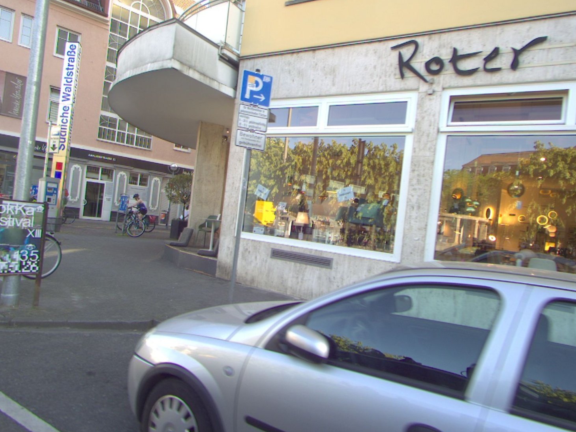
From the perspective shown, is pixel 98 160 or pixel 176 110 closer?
pixel 176 110

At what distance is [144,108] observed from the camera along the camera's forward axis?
974 centimetres

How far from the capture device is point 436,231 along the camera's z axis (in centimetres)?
580

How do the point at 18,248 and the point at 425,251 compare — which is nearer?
the point at 18,248

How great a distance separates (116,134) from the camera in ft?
75.7

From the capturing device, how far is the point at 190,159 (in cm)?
2590

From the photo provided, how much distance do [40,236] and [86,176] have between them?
1971 centimetres

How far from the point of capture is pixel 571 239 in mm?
15462

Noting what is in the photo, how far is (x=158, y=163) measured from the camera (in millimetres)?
24508

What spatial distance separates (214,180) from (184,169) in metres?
16.0

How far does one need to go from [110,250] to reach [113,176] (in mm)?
14316

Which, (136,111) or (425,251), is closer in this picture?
(425,251)

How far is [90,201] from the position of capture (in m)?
26.6

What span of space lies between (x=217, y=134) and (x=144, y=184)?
17275 millimetres

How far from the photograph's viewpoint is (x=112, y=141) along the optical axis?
23009mm

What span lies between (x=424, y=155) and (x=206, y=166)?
613cm

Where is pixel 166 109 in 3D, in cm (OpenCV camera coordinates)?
(-298, -251, 958)

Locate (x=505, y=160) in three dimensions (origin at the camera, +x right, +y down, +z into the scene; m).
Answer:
(5.43, -1.33, 9.65)

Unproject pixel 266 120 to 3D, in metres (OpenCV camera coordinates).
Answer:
(-0.29, -1.22, 5.20)

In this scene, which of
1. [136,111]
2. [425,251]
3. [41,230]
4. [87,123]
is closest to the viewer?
[41,230]

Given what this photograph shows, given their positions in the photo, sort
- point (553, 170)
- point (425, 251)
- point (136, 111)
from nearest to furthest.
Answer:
1. point (425, 251)
2. point (136, 111)
3. point (553, 170)

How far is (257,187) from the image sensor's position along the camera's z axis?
8086mm

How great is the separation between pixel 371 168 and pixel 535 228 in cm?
736
